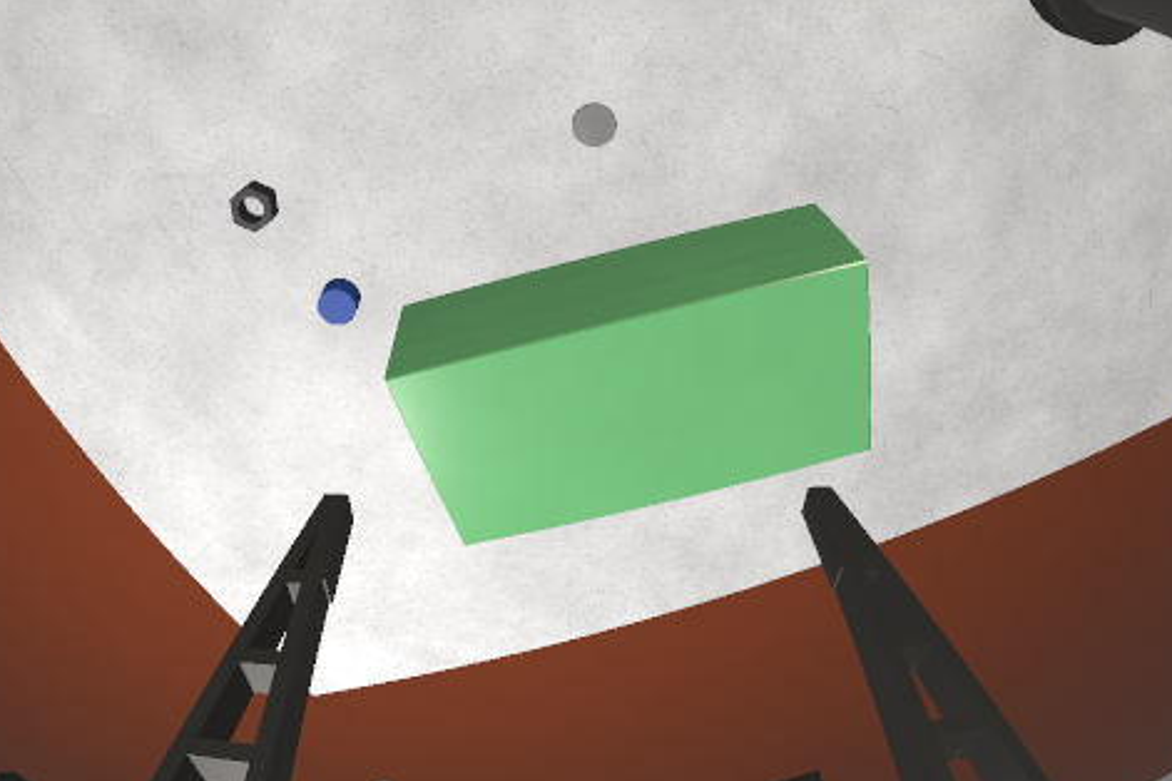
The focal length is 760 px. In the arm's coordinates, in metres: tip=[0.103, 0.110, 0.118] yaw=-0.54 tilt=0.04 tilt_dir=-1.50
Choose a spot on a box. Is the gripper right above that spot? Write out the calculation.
Box: pixel (640, 374)
Going straight down, the gripper lands at: (546, 191)
Error right in the image ≈ 0.036 m
Error up in the image ≈ -0.056 m
Image right, in the arm's axes = (cos(yaw), sin(yaw)) = (cos(-0.54), sin(-0.54)) = (0.858, -0.514)
Image up, in the arm's axes = (-sin(yaw), cos(yaw)) = (0.514, 0.858)
Move = error right * image right + error up * image up = 0.036 * (0.858, -0.514) + (-0.056) * (0.514, 0.858) = (0.002, -0.067) m
Goal = tip + move = (0.103, 0.110) + (0.002, -0.067) = (0.105, 0.043) m
Length of the move = sqrt(0.002^2 + (-0.067)^2) = 0.067 m
Lined up (within 0.02 m)? 0.067 >= 0.02, so no
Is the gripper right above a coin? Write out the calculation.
Coin: pixel (593, 125)
Going straight down, the gripper lands at: (546, 191)
Error right in the image ≈ 0.019 m
Error up in the image ≈ 0.030 m
Image right, in the arm's axes = (cos(yaw), sin(yaw)) = (cos(-0.54), sin(-0.54)) = (0.858, -0.514)
Image up, in the arm's axes = (-sin(yaw), cos(yaw)) = (0.514, 0.858)
Move = error right * image right + error up * image up = 0.019 * (0.858, -0.514) + 0.030 * (0.514, 0.858) = (0.032, 0.016) m
Goal = tip + move = (0.103, 0.110) + (0.032, 0.016) = (0.135, 0.126) m
Length of the move = sqrt(0.032^2 + 0.016^2) = 0.036 m
Lined up (within 0.02 m)? 0.036 >= 0.02, so no
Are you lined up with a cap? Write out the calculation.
Cap: pixel (339, 302)
Going straight down, the gripper lands at: (546, 191)
Error right in the image ≈ -0.097 m
Error up in the image ≈ -0.046 m
Image right, in the arm's axes = (cos(yaw), sin(yaw)) = (cos(-0.54), sin(-0.54)) = (0.858, -0.514)
Image up, in the arm's axes = (-sin(yaw), cos(yaw)) = (0.514, 0.858)
Move = error right * image right + error up * image up = -0.097 * (0.858, -0.514) + (-0.046) * (0.514, 0.858) = (-0.107, 0.010) m
Goal = tip + move = (0.103, 0.110) + (-0.107, 0.010) = (-0.004, 0.120) m
Length of the move = sqrt((-0.107)^2 + 0.010^2) = 0.107 m
Lined up (within 0.02 m)? 0.107 >= 0.02, so no
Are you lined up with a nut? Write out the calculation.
Nut: pixel (247, 215)
Going straight down, the gripper lands at: (546, 191)
Error right in the image ≈ -0.137 m
Error up in the image ≈ -0.004 m
Image right, in the arm's axes = (cos(yaw), sin(yaw)) = (cos(-0.54), sin(-0.54)) = (0.858, -0.514)
Image up, in the arm's axes = (-sin(yaw), cos(yaw)) = (0.514, 0.858)
Move = error right * image right + error up * image up = -0.137 * (0.858, -0.514) + (-0.004) * (0.514, 0.858) = (-0.120, 0.067) m
Goal = tip + move = (0.103, 0.110) + (-0.120, 0.067) = (-0.017, 0.177) m
Length of the move = sqrt((-0.120)^2 + 0.067^2) = 0.137 m
Lined up (within 0.02 m)? 0.137 >= 0.02, so no
